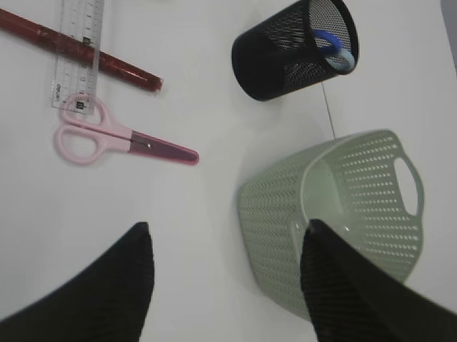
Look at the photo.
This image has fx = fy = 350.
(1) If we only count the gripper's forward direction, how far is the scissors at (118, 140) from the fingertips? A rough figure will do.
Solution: 16 cm
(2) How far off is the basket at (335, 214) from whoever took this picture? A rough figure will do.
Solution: 46 cm
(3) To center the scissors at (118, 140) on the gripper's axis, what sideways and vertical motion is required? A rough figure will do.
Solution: 8 cm to the left, then 3 cm down
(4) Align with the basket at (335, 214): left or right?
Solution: Right
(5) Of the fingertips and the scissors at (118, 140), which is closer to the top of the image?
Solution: The scissors at (118, 140)
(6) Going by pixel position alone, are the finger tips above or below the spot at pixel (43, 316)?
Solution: Above
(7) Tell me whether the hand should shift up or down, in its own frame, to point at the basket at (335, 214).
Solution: Down
